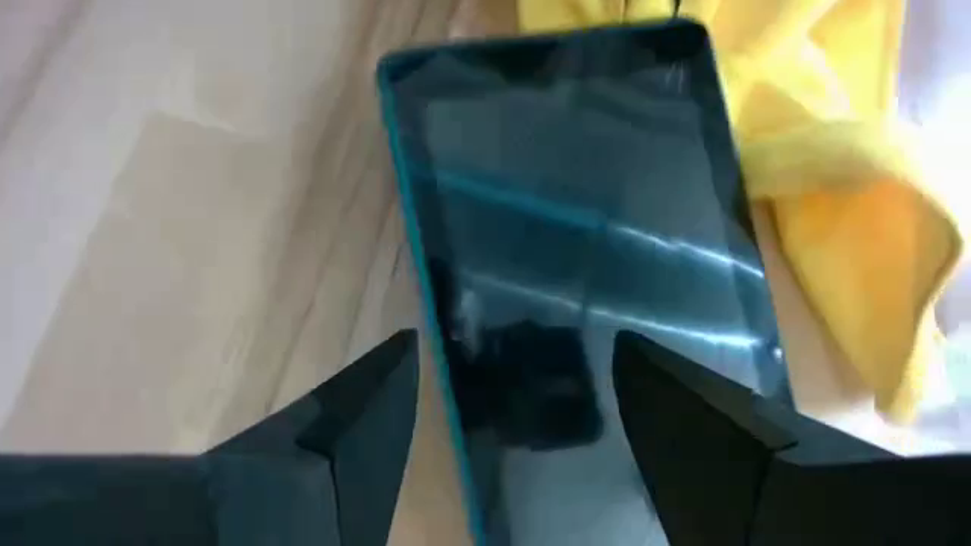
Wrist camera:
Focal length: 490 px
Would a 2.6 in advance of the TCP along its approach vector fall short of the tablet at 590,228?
no
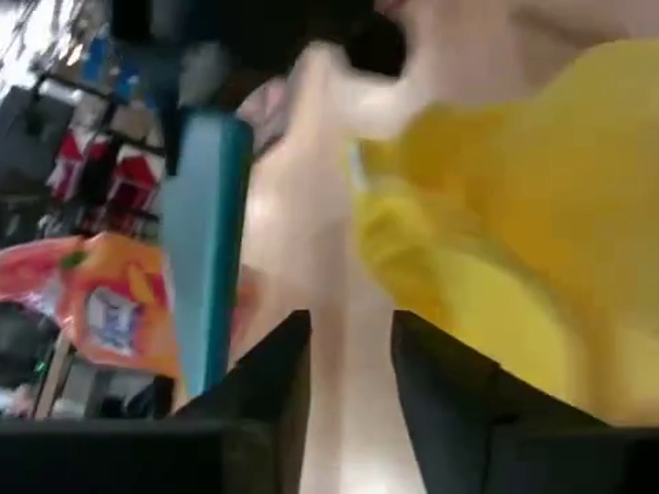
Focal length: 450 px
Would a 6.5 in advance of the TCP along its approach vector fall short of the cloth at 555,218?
no
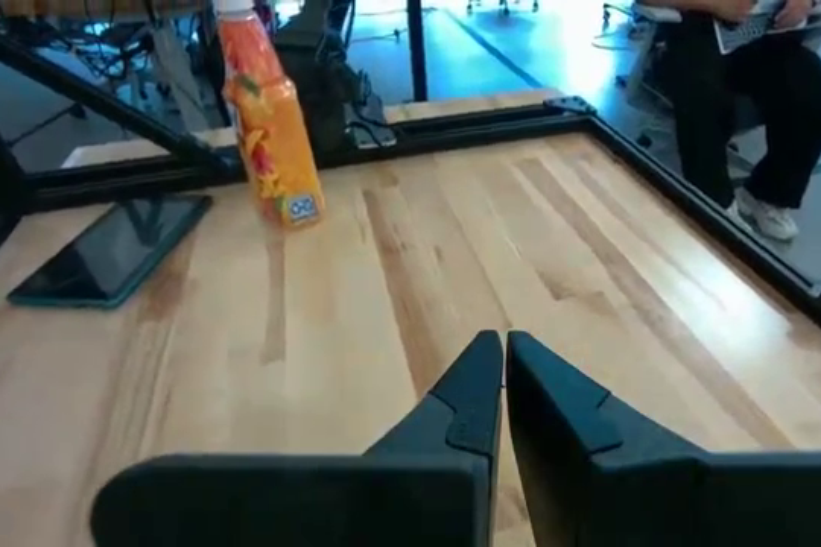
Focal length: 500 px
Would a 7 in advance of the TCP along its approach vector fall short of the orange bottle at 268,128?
yes
